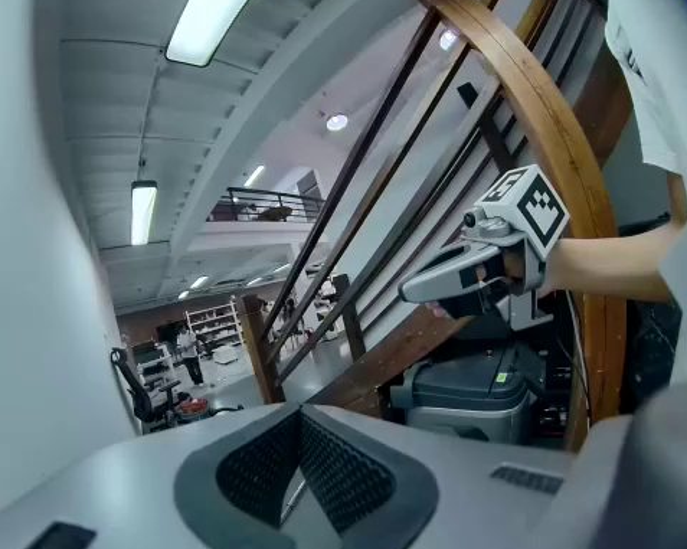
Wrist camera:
Q1. Is the point at x=416, y=154 farther from the camera than the point at x=180, y=369, or is it the other way around?
A1. the point at x=180, y=369

Q2. Tell which is farther away: the point at x=439, y=241 or the point at x=473, y=255.
A2. the point at x=439, y=241

Q3. Of the point at x=308, y=323 and the point at x=481, y=241, which has the smaller depth?
A3. the point at x=481, y=241

Q4. Calculate the distance from the point at x=225, y=320 to the point at x=473, y=255.
A4. 19.6 feet

Q5. Let me know the depth of the point at x=225, y=320.
A5. 16.7 feet

